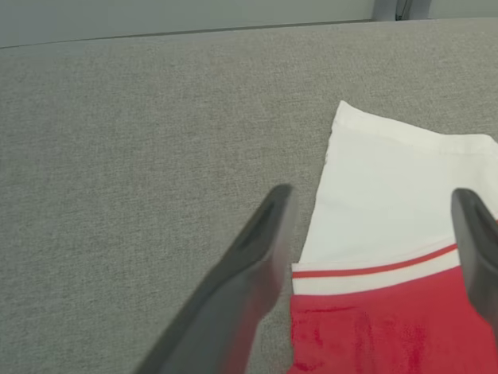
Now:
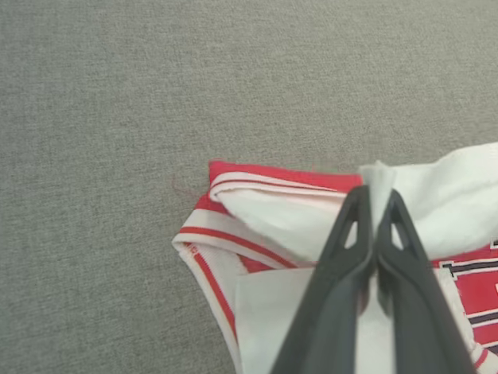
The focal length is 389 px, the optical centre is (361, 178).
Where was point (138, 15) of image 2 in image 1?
[226, 139]
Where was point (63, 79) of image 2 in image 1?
[156, 225]
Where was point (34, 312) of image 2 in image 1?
out of view
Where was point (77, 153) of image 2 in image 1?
[169, 313]
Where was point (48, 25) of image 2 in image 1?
[143, 161]
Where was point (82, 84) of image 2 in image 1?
[174, 230]
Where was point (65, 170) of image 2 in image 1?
[158, 334]
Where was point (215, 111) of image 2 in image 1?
[301, 252]
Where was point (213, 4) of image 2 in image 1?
[300, 116]
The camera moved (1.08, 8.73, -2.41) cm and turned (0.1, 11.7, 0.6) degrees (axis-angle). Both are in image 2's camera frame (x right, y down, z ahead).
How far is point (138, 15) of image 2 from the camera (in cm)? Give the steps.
Match in image 1: (226, 139)
Lens distortion: small
Without the rotation = (226, 139) rotated by (-0.1, -11.7, -0.6) degrees = (128, 138)
Parallax in y = 138 - 15 = 123 px
Pixels from centre = 138 - 178 = -40 px
Depth = (focal length × move down - pixels from centre × move ahead) / parallax = (389 × 8.73 - (-40) × (-2.41)) / 123 = (3395.97 - 96.4) / 123 = 3299.57 / 123 = 26.8 cm
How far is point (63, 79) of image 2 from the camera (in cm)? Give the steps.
Match in image 1: (156, 225)
Lens distortion: too large to triangulate
Estimated depth ≈ 22.1 cm
